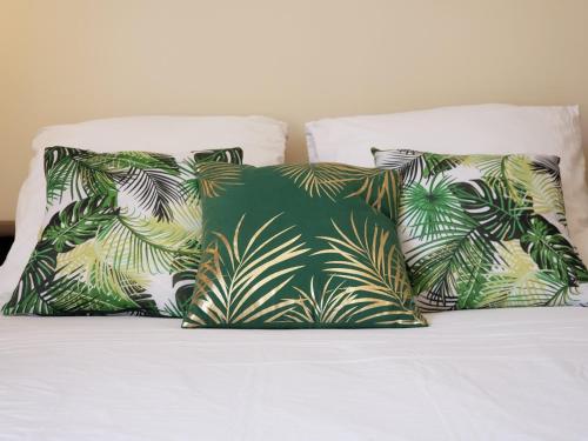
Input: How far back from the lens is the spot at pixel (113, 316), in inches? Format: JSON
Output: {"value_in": 88.0}
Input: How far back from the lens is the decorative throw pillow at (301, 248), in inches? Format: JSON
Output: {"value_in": 82.6}
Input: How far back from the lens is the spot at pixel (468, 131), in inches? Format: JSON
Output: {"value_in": 104.1}
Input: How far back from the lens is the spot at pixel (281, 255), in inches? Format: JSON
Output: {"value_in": 82.2}
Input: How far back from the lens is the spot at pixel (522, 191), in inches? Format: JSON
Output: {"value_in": 91.5}
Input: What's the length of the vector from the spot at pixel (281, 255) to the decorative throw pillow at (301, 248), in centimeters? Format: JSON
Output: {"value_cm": 4.3}
